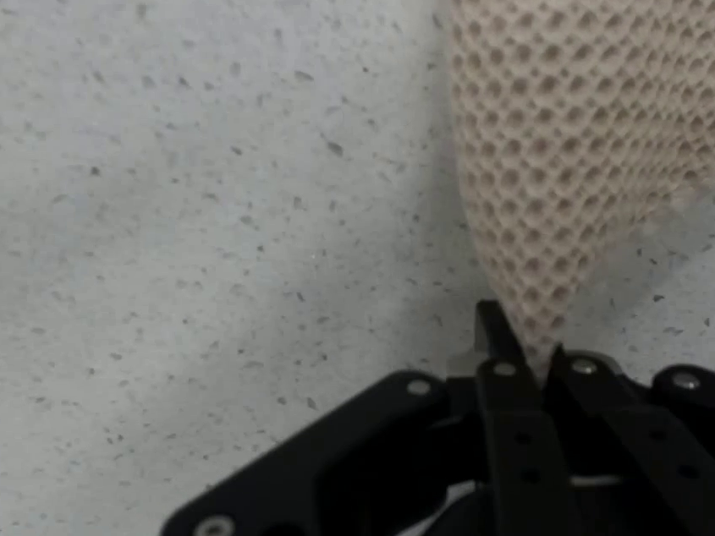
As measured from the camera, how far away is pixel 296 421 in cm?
20.4

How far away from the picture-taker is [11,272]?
17.9cm

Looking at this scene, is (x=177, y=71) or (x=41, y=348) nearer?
(x=177, y=71)

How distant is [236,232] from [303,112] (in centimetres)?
3.9

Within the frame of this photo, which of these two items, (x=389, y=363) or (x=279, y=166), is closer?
(x=279, y=166)

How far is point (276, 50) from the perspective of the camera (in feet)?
0.49

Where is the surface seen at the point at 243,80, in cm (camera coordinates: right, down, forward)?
(-2.8, -4.6, 15.4)

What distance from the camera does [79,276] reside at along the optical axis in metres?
0.18

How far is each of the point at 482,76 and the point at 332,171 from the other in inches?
1.82

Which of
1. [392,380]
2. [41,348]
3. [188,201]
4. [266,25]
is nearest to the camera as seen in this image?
[392,380]

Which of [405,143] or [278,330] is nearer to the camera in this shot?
[405,143]

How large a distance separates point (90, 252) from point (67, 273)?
10 millimetres

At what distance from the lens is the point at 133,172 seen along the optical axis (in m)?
0.17

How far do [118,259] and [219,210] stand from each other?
33 millimetres

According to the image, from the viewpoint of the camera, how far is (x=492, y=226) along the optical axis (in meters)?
0.15

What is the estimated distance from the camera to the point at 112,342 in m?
0.19

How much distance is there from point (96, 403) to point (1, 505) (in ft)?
0.20

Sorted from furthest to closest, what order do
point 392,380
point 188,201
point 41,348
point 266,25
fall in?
point 41,348 → point 188,201 → point 266,25 → point 392,380

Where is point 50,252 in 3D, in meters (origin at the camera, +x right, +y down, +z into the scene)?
(-0.084, -0.004, 0.176)

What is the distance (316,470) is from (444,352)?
0.329 feet

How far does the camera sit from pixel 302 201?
16.8cm

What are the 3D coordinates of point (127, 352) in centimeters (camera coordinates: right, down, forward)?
(-6.9, 2.5, 19.1)

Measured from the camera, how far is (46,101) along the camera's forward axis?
0.16 meters
